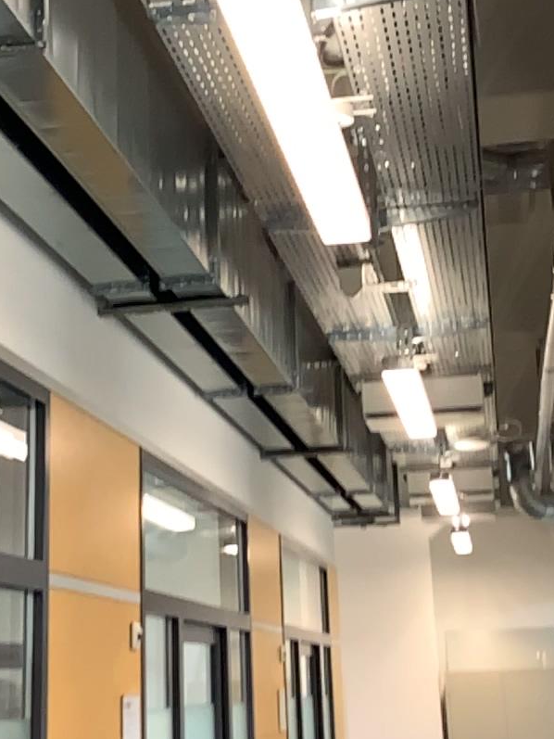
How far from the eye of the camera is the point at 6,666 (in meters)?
3.56

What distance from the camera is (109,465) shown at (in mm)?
4725

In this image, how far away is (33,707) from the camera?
13.6 feet

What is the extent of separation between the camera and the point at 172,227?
15.8 feet

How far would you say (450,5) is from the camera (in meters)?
3.33

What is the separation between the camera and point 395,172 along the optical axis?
421cm

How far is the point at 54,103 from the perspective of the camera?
10.6 feet

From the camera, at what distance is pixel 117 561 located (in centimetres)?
463

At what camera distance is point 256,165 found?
14.5 ft
